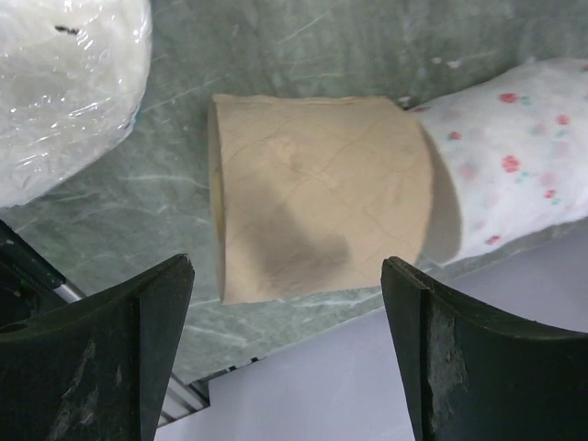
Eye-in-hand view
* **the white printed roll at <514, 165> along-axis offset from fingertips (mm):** 64
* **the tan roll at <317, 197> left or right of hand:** right
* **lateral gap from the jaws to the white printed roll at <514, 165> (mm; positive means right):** +119
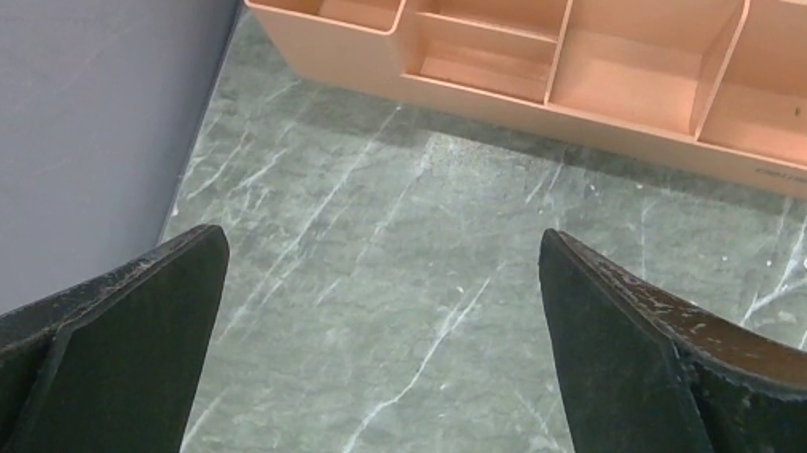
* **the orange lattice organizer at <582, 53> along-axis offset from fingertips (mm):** 201
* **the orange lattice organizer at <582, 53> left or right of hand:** right
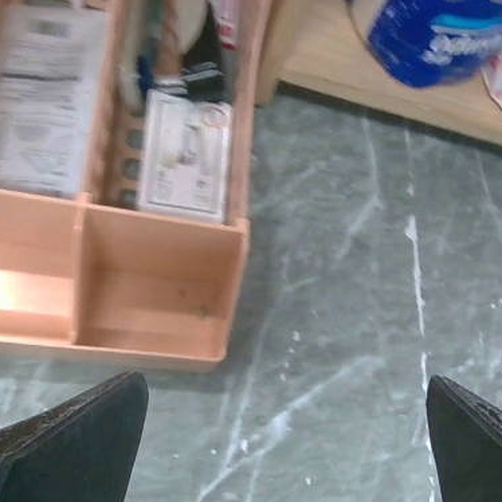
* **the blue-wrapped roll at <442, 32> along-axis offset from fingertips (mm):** 264
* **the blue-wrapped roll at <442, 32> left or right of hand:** right
